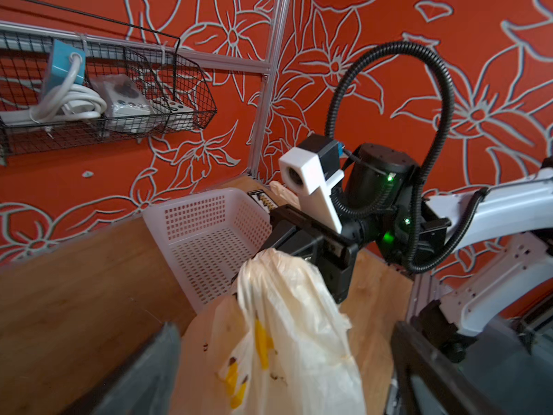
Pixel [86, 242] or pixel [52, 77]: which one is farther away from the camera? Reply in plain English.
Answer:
My answer is pixel [86, 242].
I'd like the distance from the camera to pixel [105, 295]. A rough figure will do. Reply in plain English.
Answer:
About 478mm.
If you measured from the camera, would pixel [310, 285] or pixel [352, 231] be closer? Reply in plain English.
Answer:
Pixel [310, 285] is nearer.
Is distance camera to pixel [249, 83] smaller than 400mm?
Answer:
No.
